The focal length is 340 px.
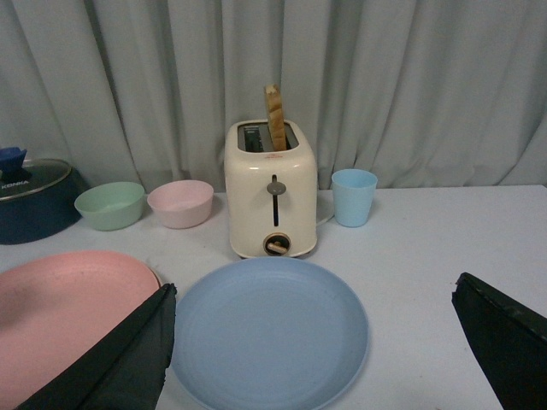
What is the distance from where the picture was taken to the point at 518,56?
56.3cm

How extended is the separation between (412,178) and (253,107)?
35.6 centimetres

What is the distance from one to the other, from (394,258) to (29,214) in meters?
0.593

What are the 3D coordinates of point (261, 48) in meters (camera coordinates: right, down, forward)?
(-0.021, -0.262, 0.551)

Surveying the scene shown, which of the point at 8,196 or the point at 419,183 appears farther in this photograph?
the point at 419,183

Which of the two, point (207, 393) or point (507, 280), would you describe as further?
point (507, 280)

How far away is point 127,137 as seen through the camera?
0.639 meters

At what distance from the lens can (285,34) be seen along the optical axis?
53.0 centimetres

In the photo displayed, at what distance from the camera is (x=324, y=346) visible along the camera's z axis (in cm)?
38.0

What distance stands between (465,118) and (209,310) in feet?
1.821

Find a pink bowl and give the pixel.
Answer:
(181,204)

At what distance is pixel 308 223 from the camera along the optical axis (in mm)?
490

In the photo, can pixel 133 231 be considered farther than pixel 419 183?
No

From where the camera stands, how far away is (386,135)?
2.088ft

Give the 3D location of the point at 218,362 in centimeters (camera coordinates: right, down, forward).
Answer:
(-6.0, 16.6, 36.6)

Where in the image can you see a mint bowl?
(109, 206)

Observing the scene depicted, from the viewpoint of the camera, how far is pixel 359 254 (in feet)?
1.745

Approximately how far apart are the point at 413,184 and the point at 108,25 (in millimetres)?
628

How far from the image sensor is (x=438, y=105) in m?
0.604
